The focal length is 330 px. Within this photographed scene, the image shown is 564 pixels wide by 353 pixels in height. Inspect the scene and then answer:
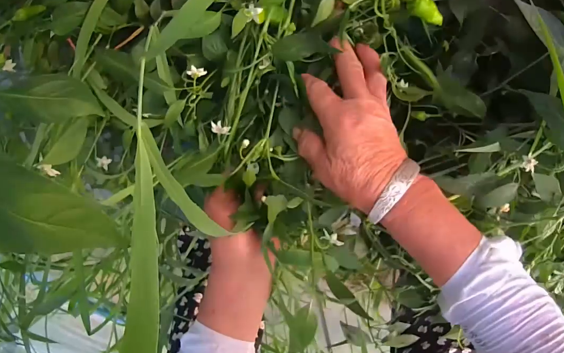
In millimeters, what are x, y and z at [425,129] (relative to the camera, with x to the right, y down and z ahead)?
(169, -57, 360)

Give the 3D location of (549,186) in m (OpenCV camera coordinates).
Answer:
(0.264, 0.008, 0.245)

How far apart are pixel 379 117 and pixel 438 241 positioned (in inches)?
4.17

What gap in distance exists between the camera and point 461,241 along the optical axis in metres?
0.210

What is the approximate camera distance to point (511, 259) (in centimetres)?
20.0

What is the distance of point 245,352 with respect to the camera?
0.908ft

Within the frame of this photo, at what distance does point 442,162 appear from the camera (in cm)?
34.6

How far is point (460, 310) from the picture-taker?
204 millimetres

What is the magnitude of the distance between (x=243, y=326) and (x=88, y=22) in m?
0.296

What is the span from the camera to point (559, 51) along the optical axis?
186 millimetres

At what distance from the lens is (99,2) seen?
187 millimetres

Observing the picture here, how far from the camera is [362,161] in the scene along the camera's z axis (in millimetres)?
240

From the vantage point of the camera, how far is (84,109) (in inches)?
6.37

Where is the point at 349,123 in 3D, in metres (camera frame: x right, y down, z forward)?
(0.051, -0.040, 0.242)
